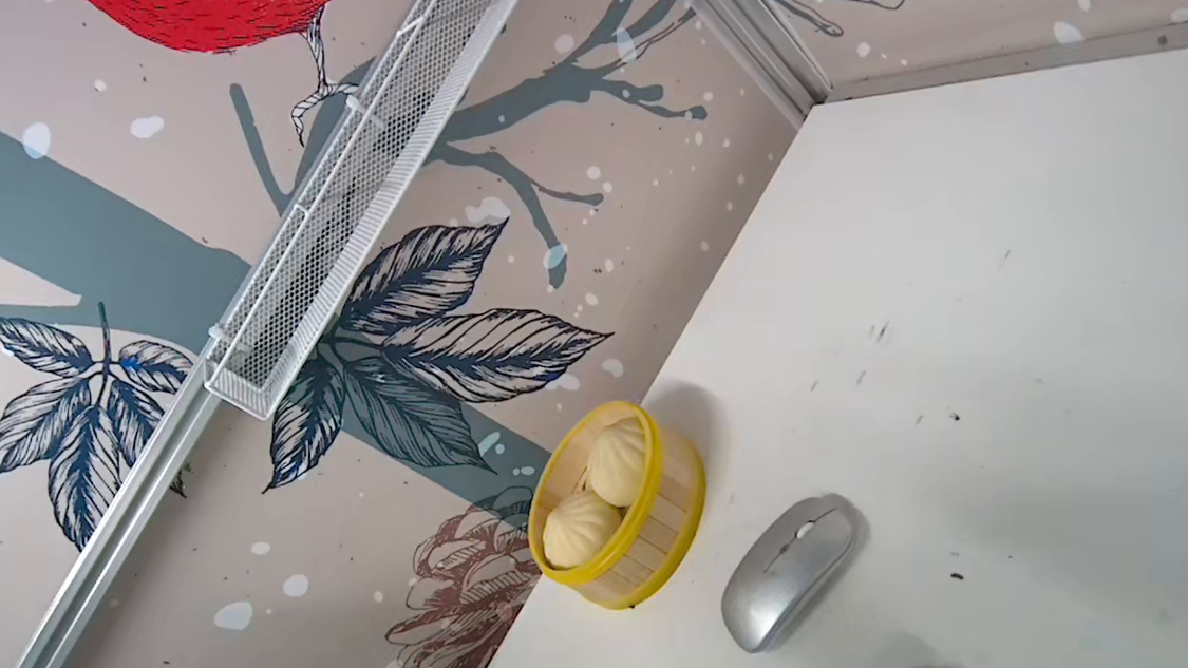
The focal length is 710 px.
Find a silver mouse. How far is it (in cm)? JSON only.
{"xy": [787, 569], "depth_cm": 47.7}
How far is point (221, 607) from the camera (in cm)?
68.8
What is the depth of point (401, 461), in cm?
72.3
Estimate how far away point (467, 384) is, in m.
0.730
